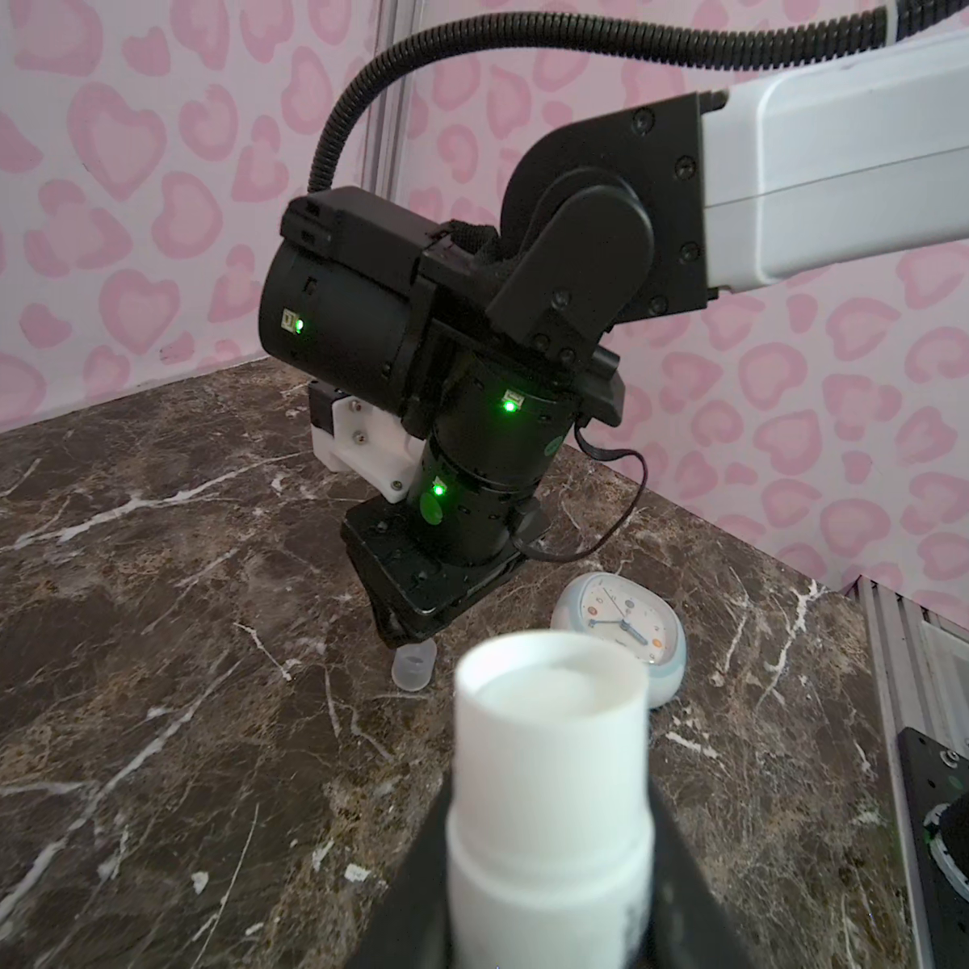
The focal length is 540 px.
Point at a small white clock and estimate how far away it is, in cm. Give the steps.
Pixel: (605, 607)
Edges: (570, 583), (682, 675)
Size in pixels = √((682 - 570)² + (675 - 583)²) = 145 px
Actual size ≈ 10.3 cm
Distance = focal length · actual size / size in pixels = 540 · 10.3 / 145 = 38.4 cm
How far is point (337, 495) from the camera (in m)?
0.47
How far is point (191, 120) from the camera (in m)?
0.47
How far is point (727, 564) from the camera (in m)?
0.57
